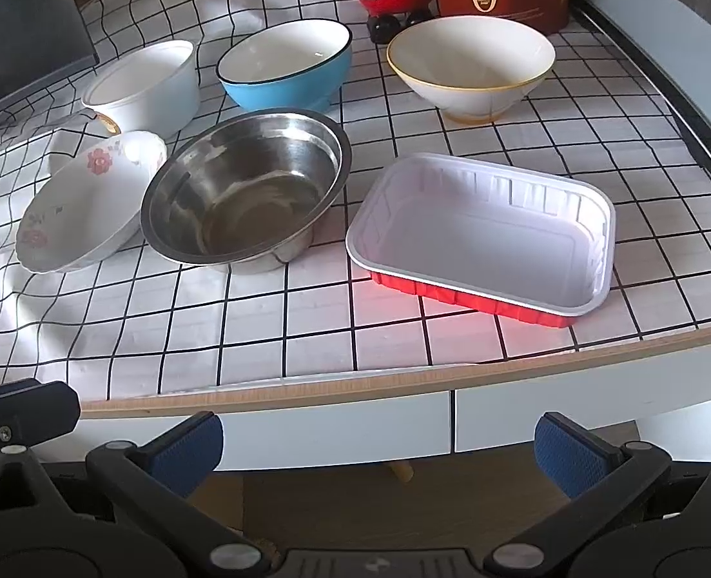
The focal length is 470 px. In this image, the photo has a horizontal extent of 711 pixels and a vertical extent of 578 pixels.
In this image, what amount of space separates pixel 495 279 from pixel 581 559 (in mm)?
281

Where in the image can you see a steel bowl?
[243, 190]

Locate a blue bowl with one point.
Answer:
(285, 64)

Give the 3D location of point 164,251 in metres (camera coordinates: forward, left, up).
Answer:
(0.315, 0.133, 0.026)

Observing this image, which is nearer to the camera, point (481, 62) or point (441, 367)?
point (441, 367)

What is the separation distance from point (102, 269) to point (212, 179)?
0.13 m

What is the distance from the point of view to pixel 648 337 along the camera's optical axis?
282 mm

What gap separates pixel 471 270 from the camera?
329 mm

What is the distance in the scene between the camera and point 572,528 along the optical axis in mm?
59

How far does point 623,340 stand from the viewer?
28.4cm

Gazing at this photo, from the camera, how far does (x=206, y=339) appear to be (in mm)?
321

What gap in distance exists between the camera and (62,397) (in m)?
0.15

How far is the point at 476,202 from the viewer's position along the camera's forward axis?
356 millimetres

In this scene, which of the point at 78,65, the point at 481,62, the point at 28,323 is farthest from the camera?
the point at 78,65

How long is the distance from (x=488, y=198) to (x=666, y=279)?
0.15m

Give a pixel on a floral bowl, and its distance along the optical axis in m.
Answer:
(82, 209), 0.439 m

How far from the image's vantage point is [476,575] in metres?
0.05

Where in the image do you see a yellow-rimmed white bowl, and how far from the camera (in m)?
(472, 61), 0.440 m

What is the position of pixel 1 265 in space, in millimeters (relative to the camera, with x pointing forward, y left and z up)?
(439, 405, 29)

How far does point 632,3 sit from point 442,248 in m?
0.36

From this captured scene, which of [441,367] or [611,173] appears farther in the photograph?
[611,173]
